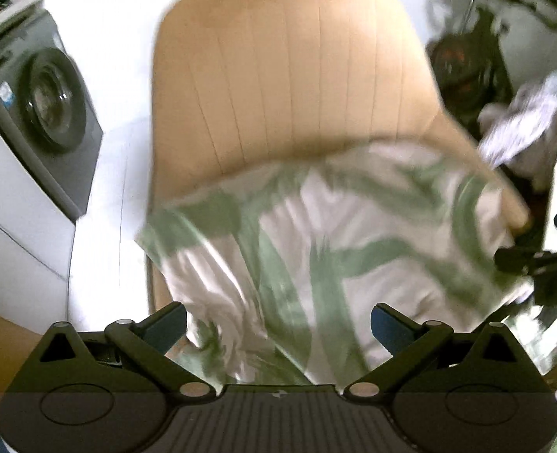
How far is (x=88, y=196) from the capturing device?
107.6cm

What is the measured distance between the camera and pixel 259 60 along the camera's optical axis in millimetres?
347

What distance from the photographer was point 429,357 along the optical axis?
0.070 m

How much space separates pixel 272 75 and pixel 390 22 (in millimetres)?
217

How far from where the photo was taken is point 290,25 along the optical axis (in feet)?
1.076

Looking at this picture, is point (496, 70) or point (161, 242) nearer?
point (161, 242)

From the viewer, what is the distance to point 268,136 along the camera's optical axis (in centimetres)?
42.2

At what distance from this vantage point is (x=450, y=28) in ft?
4.061

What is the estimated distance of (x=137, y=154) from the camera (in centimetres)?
118.7

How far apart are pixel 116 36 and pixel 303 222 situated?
131.2cm

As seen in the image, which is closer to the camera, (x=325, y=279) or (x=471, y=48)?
(x=325, y=279)

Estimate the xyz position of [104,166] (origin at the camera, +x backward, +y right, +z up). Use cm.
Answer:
(-116.3, -81.2, 28.5)

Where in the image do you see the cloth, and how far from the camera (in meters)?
[315, 247], 0.290 meters

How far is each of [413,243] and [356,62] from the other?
28.2 centimetres

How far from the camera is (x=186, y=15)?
0.290m

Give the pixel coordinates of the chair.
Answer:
(289, 67)

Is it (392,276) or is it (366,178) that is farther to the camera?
(366,178)

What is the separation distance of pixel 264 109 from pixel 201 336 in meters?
0.311

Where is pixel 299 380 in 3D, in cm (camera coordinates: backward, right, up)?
(-21.9, 1.7, -12.9)
